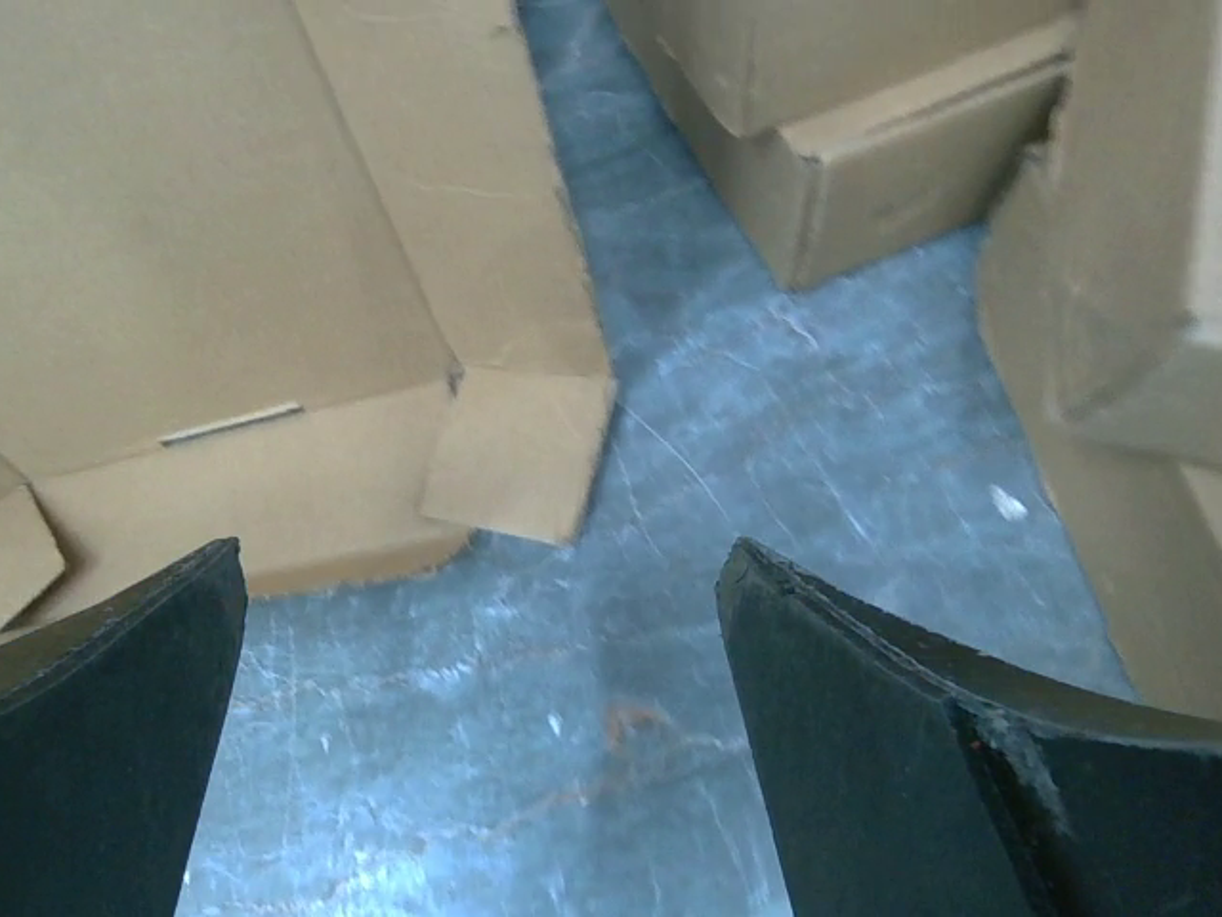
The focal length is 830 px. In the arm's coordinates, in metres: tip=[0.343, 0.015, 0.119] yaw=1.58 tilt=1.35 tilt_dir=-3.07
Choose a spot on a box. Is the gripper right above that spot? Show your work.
Box: at (136, 285)
Going straight down, the gripper lands at: (575, 677)
Gap right in the picture: about -0.122 m
Gap up in the picture: about 0.113 m
Picture right, in the arm's axes = (cos(yaw), sin(yaw)) = (cos(1.58), sin(1.58)) = (-0.009, 1.000)
Picture up, in the arm's axes = (-sin(yaw), cos(yaw)) = (-1.000, -0.009)
Move = gap right * picture right + gap up * picture up = -0.122 * (-0.009, 1.000) + 0.113 * (-1.000, -0.009) = (-0.112, -0.123) m
Goal = tip + move = (0.343, 0.015) + (-0.112, -0.123) = (0.231, -0.108) m
Distance to move = sqrt((-0.112)^2 + (-0.123)^2) = 0.166 m
Lined up (within 0.02 m)? 0.166 >= 0.02, so no
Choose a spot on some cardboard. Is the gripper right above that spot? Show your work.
Cardboard: at (877, 172)
Going straight down, the gripper lands at: (575, 677)
Gap right in the picture: about 0.101 m
Gap up in the picture: about 0.125 m
Picture right, in the arm's axes = (cos(yaw), sin(yaw)) = (cos(1.58), sin(1.58)) = (-0.009, 1.000)
Picture up, in the arm's axes = (-sin(yaw), cos(yaw)) = (-1.000, -0.009)
Move = gap right * picture right + gap up * picture up = 0.101 * (-0.009, 1.000) + 0.125 * (-1.000, -0.009) = (-0.126, 0.100) m
Goal = tip + move = (0.343, 0.015) + (-0.126, 0.100) = (0.217, 0.115) m
Distance to move = sqrt((-0.126)^2 + 0.100^2) = 0.161 m
Lined up (within 0.02 m)? 0.161 >= 0.02, so no
